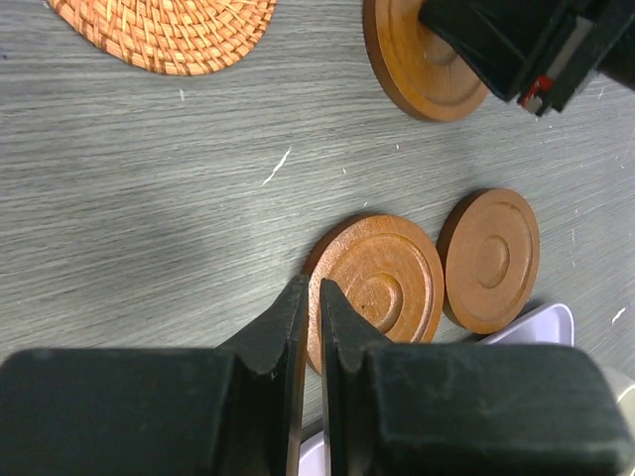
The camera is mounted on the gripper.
Operator: What's the difference between how far the point at (535, 335) is and how far the point at (291, 209) is from the camera? I need it in centimeters. Just the number.
Robot: 13.6
Operator: Of the point at (532, 337) and the point at (414, 172), which has the smaller depth?
Robot: point at (414, 172)
Operator: The point at (253, 282): more than 30 cm from the lens or not? True or false?
Robot: false
Operator: Please report the distance between the lens and the point at (273, 384). I need it in centimeters. Just the number.
Robot: 6.1
Operator: how far is it the point at (532, 337) to the point at (253, 282)
I need it in centimeters. Just the number.
Robot: 27.3
Operator: How far is the point at (400, 156) from where the picture was taken? I need it in centimeters. Just the number.
Robot: 24.3
